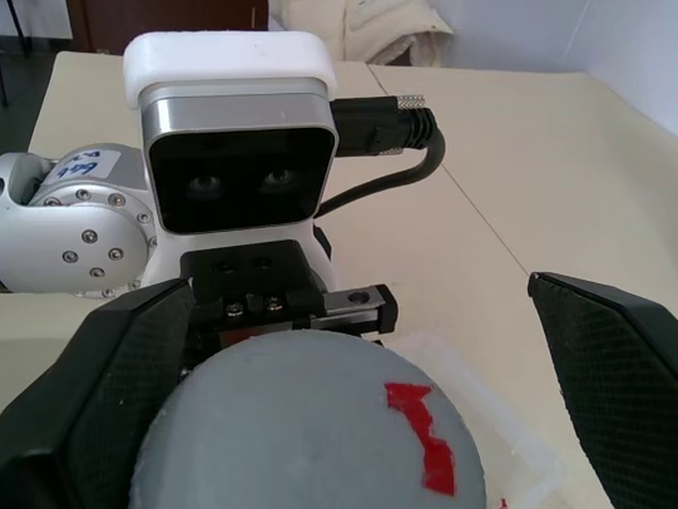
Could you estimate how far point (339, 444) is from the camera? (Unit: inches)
2.6

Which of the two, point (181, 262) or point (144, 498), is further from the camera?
point (181, 262)

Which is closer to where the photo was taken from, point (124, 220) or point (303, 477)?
point (303, 477)

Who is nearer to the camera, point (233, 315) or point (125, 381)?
point (125, 381)

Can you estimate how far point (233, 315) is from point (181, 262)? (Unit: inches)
1.1

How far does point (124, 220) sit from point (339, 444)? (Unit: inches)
5.8

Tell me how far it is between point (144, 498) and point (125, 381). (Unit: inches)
0.6

